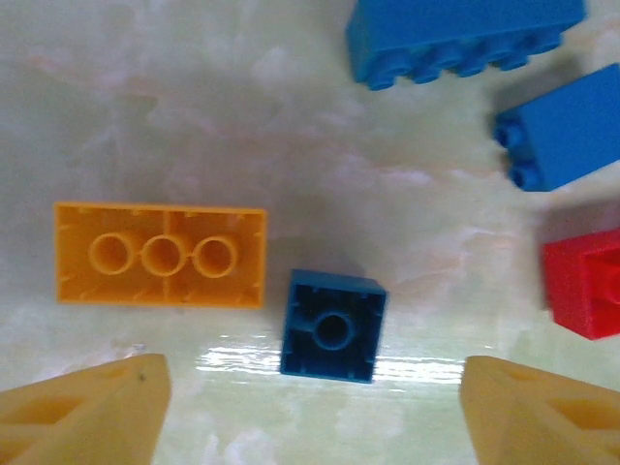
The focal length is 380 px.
Which way would a fan aimed from the small blue brick @ (334, 312) at the orange brick @ (123, 254) push the air, left or right as seen by the camera? Answer: Left
A person stands across from the camera looking straight at it. To that person, is the small blue brick @ (334, 312) on the right or left side of the orange brick @ (123, 254)? Answer: Left
